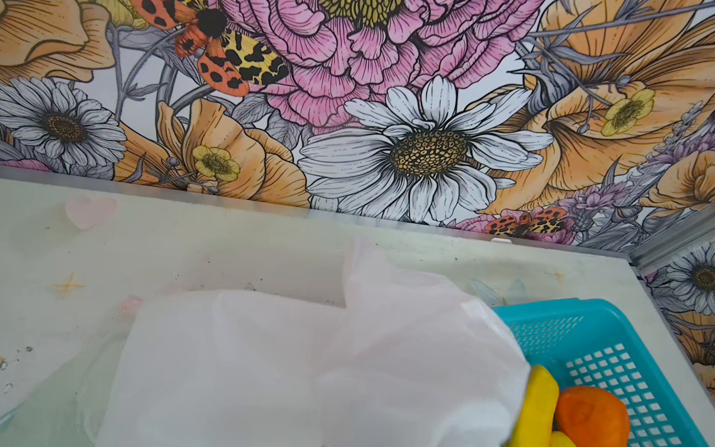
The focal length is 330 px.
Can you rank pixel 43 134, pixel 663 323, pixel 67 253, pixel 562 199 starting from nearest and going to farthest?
pixel 67 253
pixel 43 134
pixel 562 199
pixel 663 323

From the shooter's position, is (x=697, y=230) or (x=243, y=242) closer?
(x=243, y=242)

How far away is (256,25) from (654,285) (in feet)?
2.845

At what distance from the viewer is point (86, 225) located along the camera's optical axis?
1.294 ft

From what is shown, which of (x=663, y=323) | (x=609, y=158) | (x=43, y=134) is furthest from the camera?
(x=663, y=323)

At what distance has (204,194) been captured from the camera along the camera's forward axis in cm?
48.7

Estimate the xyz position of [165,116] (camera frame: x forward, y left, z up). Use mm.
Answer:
(387, 226, 118)

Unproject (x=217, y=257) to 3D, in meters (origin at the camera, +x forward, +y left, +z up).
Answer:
(0.420, 0.179, -0.041)

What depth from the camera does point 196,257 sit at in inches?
16.27

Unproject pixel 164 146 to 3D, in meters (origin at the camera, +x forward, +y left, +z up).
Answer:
(0.420, 0.247, 0.092)

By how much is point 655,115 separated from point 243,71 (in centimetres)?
51.7

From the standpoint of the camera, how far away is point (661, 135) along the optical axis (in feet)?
1.497

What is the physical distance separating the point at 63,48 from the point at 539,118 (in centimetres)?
53.1

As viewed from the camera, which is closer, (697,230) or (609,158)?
(609,158)

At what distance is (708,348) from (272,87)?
33.39 inches

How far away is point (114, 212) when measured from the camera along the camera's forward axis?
413 mm

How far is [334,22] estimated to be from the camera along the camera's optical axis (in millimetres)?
320

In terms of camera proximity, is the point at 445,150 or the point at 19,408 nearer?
the point at 19,408

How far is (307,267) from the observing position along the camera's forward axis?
0.451 m

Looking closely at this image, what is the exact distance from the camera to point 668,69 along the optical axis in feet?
1.248

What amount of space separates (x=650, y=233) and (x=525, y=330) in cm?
47.0

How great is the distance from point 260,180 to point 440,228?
1.025 feet

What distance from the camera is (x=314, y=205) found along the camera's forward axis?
52.7 cm
